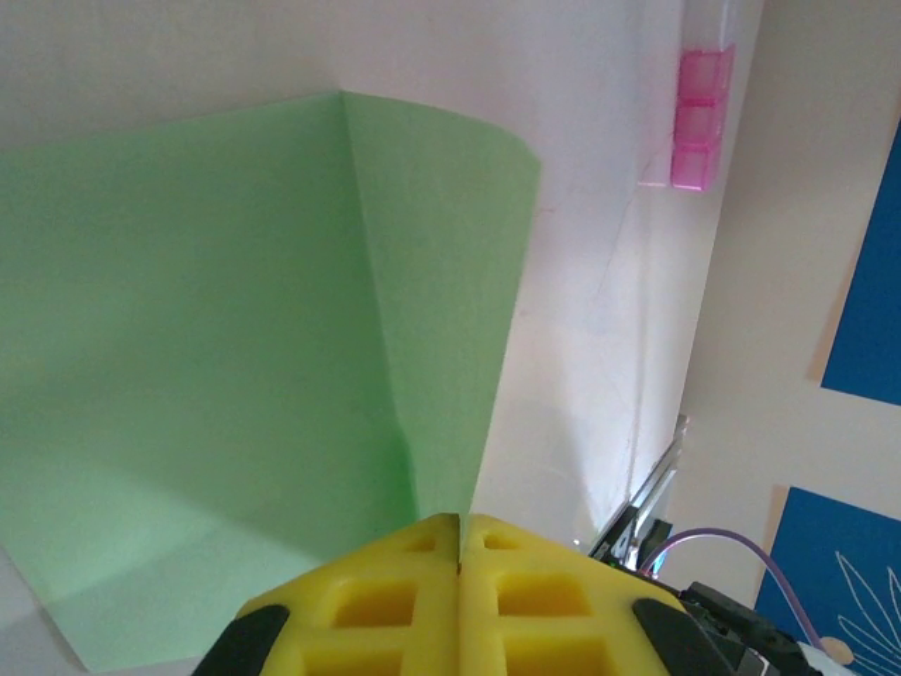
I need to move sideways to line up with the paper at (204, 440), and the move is 5.6 cm left.
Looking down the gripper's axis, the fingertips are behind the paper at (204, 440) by 3.0 cm.
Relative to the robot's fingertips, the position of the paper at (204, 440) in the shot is higher.
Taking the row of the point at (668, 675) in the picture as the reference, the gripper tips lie above it.
